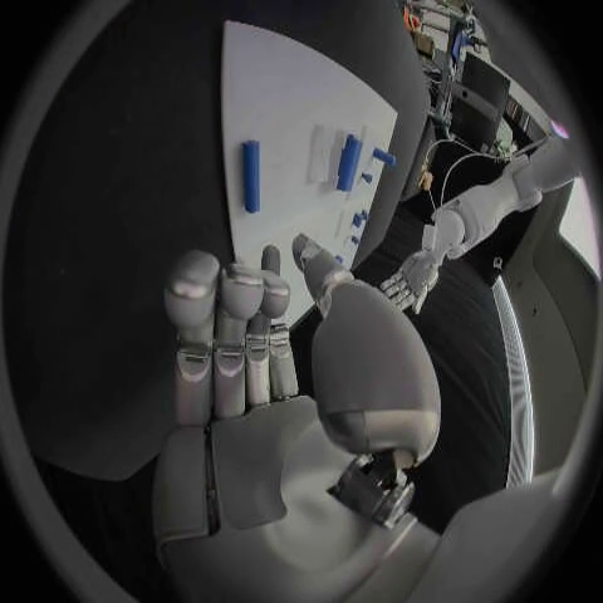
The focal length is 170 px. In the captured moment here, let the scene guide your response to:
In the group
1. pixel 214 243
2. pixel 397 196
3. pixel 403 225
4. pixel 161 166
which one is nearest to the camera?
pixel 161 166

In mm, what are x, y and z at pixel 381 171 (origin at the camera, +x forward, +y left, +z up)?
(328, -201, 245)

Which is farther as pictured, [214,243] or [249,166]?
[214,243]

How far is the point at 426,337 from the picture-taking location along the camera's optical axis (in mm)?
1024

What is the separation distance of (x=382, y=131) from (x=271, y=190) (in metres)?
0.27

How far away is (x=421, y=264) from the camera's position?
33.3 centimetres

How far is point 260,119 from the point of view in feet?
0.36

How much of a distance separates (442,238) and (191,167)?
0.46 metres

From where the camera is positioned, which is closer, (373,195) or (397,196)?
(373,195)

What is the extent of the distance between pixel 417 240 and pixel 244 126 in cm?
238.8

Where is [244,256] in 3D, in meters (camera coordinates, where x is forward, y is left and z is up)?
(0.181, 0.057, 0.039)

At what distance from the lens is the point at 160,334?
0.484 ft

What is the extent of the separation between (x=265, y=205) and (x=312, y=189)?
73 millimetres

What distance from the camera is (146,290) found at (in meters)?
0.12

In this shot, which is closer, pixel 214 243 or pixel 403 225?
pixel 214 243

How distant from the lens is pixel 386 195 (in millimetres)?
457

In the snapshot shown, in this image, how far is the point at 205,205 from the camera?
0.411 ft

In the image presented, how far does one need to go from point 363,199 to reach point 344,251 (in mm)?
118

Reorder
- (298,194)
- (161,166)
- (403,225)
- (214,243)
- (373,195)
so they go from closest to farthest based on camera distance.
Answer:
(161,166)
(214,243)
(298,194)
(373,195)
(403,225)

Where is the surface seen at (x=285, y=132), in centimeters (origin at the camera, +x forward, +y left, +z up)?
(13.4, 1.0, 13.0)

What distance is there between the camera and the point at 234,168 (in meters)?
0.12

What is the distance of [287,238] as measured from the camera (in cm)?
21.8

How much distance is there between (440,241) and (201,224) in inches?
17.79
